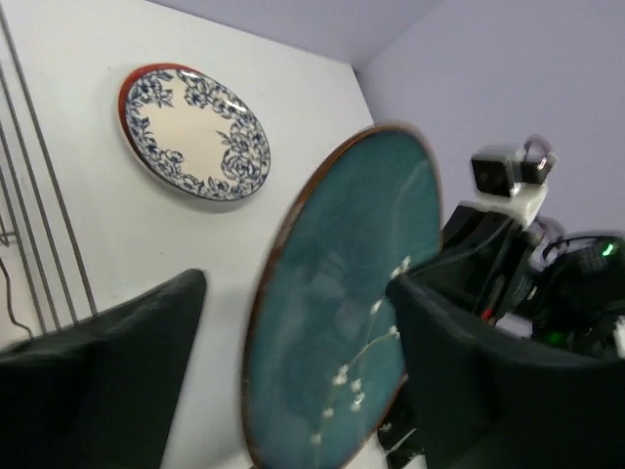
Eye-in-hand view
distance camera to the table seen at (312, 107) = 80.9 cm.
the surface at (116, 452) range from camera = 8.6 cm.
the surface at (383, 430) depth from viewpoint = 60.0 cm.
